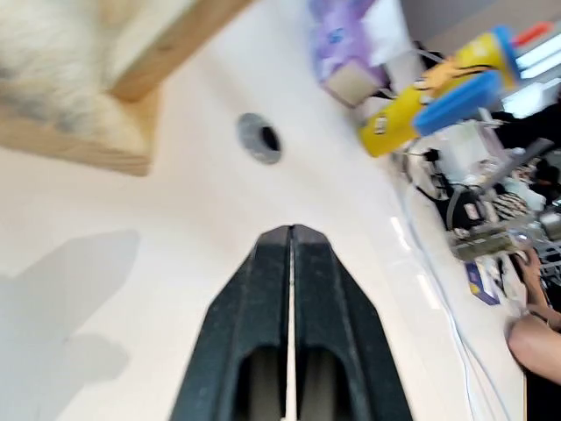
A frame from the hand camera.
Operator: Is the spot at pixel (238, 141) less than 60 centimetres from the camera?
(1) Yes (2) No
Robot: 1
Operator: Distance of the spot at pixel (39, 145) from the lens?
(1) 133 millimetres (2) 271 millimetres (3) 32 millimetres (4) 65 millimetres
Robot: 1
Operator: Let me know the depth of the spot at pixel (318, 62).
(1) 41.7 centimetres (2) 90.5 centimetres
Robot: 1
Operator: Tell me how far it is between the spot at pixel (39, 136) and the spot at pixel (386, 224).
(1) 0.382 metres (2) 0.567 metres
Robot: 1
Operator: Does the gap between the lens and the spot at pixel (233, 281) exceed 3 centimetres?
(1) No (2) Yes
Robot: 2
